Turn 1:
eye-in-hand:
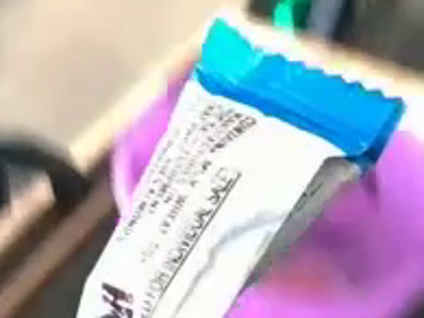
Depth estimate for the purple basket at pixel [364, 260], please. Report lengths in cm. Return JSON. {"value_cm": 46.1}
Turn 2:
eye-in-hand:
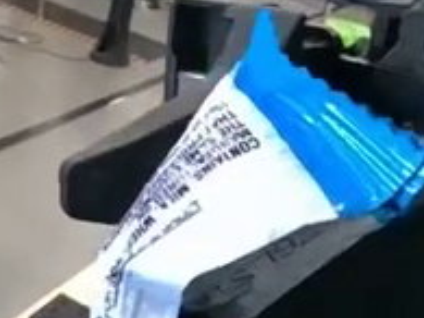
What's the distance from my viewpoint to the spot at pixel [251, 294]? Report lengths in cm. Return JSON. {"value_cm": 10.3}
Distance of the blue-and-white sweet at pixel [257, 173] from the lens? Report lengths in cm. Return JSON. {"value_cm": 9.9}
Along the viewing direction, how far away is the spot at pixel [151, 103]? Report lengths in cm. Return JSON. {"value_cm": 407.6}
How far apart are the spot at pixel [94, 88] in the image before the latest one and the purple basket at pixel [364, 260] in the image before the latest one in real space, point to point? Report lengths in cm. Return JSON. {"value_cm": 174.8}
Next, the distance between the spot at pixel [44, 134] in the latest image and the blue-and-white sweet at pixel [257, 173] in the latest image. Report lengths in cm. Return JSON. {"value_cm": 328.1}
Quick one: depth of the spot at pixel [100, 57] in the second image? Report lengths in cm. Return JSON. {"value_cm": 449.3}
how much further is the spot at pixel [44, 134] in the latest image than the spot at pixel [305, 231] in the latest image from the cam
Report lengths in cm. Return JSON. {"value_cm": 318.4}
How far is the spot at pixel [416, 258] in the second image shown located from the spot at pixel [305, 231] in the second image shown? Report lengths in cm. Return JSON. {"value_cm": 3.6}
